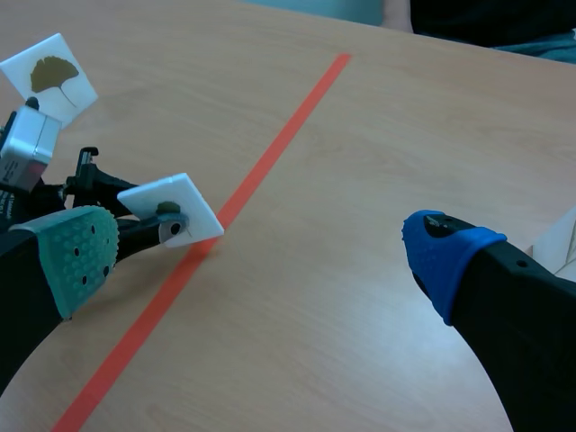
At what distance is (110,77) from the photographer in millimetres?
551

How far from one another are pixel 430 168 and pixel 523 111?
0.168 m

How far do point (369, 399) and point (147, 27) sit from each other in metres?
0.685

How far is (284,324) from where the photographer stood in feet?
1.033

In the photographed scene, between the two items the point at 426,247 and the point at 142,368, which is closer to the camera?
the point at 426,247

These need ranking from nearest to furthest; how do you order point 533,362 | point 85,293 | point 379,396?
point 533,362 < point 85,293 < point 379,396

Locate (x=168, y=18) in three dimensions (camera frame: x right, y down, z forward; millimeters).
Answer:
(-232, -363, 646)

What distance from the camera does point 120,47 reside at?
1.976 feet

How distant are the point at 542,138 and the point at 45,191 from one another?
1.712 ft

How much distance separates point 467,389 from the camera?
27.7 cm

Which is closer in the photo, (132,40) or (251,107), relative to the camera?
(251,107)

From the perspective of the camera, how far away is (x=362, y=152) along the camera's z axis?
0.425m

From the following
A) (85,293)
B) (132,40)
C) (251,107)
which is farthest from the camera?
(132,40)

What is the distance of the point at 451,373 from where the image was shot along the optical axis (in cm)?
28.4

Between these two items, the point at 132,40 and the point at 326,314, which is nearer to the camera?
the point at 326,314

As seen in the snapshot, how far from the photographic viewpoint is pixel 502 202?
0.373 m

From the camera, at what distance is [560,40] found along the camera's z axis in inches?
25.67

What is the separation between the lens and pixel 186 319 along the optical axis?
0.323m

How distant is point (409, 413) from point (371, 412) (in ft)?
0.095

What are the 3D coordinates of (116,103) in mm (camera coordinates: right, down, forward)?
(-261, -164, 514)

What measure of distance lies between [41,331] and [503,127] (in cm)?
49.7

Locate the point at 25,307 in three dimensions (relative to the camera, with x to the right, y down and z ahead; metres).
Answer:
(-0.059, 0.021, 0.077)

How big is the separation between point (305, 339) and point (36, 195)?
0.800 feet
